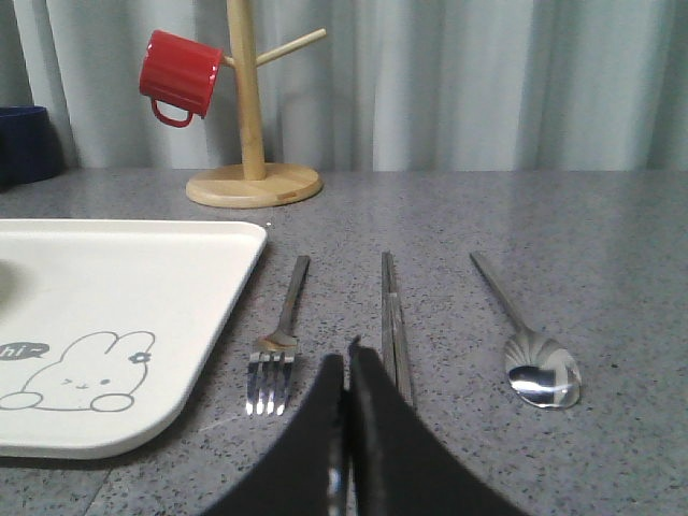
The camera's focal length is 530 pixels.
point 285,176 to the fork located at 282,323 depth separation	272mm
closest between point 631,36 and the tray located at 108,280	The tray located at 108,280
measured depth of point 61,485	216mm
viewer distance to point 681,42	595mm
